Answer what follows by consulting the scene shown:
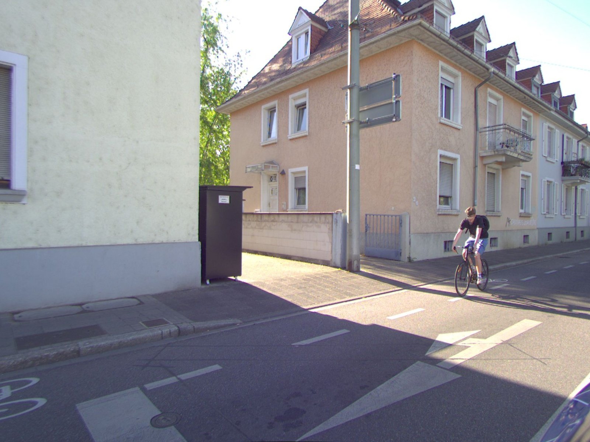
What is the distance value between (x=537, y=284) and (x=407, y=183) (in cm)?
488

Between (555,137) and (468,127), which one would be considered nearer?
(468,127)

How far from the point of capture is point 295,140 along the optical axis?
16.6 metres

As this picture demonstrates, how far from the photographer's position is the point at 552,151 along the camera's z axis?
22426mm

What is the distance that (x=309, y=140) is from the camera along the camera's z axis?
1592 centimetres

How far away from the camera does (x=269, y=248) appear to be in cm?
1241

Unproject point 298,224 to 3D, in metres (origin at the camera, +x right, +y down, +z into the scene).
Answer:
(0.09, 0.10, 11.28)

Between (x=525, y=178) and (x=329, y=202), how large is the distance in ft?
38.4

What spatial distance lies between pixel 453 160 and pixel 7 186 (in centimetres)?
1378

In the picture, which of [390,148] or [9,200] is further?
[390,148]

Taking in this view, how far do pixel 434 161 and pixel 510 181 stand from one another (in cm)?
698

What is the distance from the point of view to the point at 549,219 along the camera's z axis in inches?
856

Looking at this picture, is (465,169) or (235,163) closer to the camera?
(465,169)

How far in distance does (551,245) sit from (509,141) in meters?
7.90

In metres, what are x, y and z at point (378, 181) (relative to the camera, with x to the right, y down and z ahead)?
(2.99, -1.37, 13.16)

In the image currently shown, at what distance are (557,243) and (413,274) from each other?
641 inches

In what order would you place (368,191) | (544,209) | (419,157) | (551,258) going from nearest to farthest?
(419,157) → (368,191) → (551,258) → (544,209)

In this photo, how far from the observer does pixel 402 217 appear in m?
12.1

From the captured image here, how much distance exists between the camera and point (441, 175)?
13.7 metres

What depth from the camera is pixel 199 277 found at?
786cm

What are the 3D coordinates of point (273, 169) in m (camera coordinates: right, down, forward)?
(-1.04, -2.43, 17.96)

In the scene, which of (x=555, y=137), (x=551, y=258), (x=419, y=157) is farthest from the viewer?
(x=555, y=137)

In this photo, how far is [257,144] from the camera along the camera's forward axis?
18.9m
